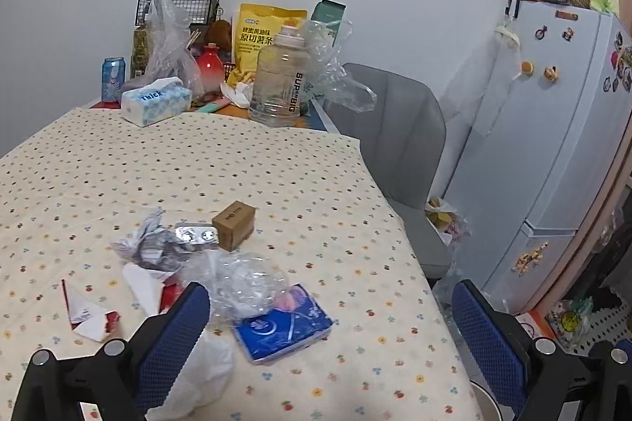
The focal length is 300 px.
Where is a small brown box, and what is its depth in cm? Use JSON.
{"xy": [234, 224], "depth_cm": 29.0}
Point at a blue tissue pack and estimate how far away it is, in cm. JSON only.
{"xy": [297, 322], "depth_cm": 22.4}
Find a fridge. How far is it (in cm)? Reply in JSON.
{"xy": [533, 166], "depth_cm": 93.5}
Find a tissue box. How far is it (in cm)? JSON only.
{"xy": [162, 100], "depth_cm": 52.1}
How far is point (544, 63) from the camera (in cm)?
84.7
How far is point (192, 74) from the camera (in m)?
0.668
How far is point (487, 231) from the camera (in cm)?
114.5
